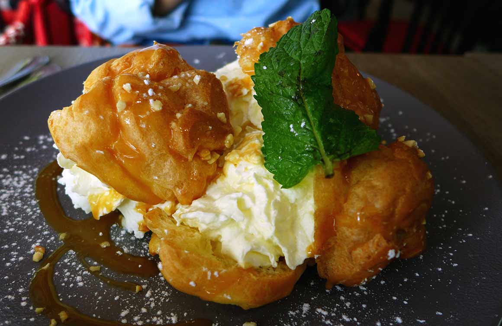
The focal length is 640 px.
Q1. Quick one: depth of the spot at pixel (399, 268)? [metres]
A1. 0.245 metres

Q2. How far is it from the dessert at (247, 164) over to the mint sprig at (306, 104)? [metres]
A2. 0.031 metres

Q3. How far does the camera sit from the dessert? [metres]
A3. 0.234 metres

Q4. What depth does the camera see the mint sprig at? [metres]
A4. 0.223 metres

Q5. How long would a straight line from the spot at pixel (212, 100) to the spot at pixel (399, 268) be? [metres]
A5. 0.095 metres

Q6. Compute the depth of the spot at pixel (162, 64) in camera coordinates. [metres]
A6. 0.244 metres

Q7. Quick one: depth of the spot at pixel (273, 197)? [metres]
A7. 0.227 metres

